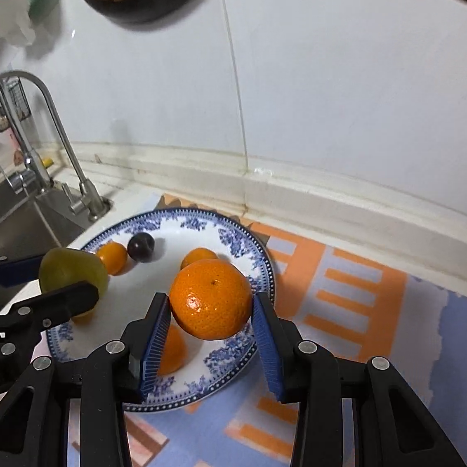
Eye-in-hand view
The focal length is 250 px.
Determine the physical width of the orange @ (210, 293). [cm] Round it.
4
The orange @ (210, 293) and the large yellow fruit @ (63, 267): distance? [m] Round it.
0.09
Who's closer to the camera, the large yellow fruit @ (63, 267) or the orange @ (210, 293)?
orange
